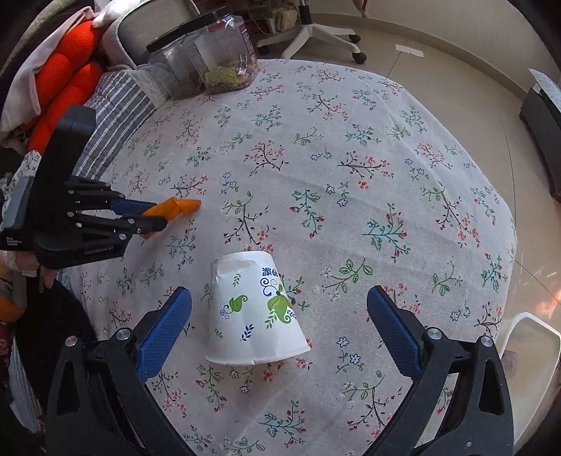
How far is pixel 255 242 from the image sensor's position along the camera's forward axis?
0.207 meters

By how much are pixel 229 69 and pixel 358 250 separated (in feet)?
1.154

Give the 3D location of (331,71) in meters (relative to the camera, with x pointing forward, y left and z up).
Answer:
(0.292, -0.087, 0.272)

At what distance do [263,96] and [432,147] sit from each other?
0.260m

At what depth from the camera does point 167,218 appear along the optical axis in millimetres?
209

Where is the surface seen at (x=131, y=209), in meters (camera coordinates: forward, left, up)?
(0.189, 0.157, 0.021)

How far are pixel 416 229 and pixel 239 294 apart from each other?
0.163 m

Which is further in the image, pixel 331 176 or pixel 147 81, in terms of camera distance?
pixel 147 81

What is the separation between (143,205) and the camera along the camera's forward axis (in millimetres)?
200

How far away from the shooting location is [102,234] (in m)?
0.133

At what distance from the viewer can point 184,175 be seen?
0.874 feet

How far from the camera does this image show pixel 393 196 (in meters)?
0.191

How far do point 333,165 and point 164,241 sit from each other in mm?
212

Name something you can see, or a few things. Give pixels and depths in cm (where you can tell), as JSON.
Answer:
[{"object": "grey striped cushion", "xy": [116, 102], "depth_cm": 28.6}, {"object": "white plastic bin", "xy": [533, 337]}]

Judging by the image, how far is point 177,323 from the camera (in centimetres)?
9.1

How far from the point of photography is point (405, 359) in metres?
0.064

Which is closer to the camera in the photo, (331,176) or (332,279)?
(332,279)

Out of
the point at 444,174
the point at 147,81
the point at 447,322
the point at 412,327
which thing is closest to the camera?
the point at 412,327
